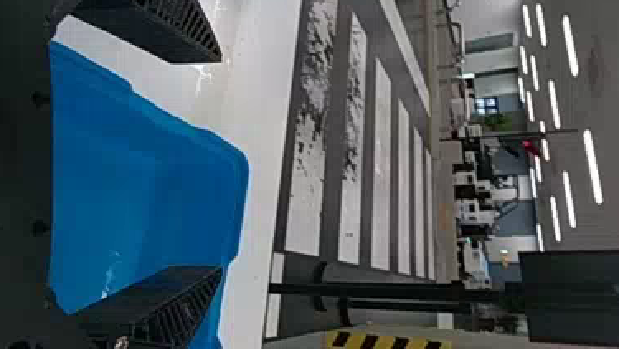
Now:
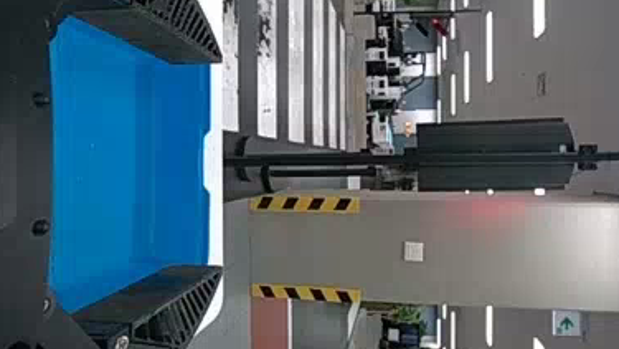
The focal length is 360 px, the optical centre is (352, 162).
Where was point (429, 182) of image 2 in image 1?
[544, 331]
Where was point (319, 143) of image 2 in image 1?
[405, 270]
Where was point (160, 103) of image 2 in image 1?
[184, 219]
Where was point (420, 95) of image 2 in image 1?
[515, 219]
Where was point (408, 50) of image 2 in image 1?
[498, 173]
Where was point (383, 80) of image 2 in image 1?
[473, 204]
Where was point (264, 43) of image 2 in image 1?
[350, 168]
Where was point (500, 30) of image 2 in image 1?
[604, 148]
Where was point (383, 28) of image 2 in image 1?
[471, 153]
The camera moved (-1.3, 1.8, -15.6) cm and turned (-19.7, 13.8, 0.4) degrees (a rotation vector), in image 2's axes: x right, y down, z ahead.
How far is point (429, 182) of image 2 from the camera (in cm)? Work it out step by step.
Match in image 1: (544, 331)
Lens distortion: small
Corrected for the turn = (544, 331) rotated by (19.7, -13.8, -0.4) degrees = (433, 187)
Parallax in y = 187 - 182 = 5 px, too small to triangulate
Estimated depth: about 177.6 cm
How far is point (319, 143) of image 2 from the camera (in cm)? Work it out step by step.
Match in image 1: (405, 270)
Lens distortion: small
Corrected for the turn = (405, 270) rotated by (19.7, -13.8, -0.4) degrees = (317, 142)
Parallax in x = 317 - 319 = -2 px, too small to triangulate
Estimated depth: about 474.4 cm
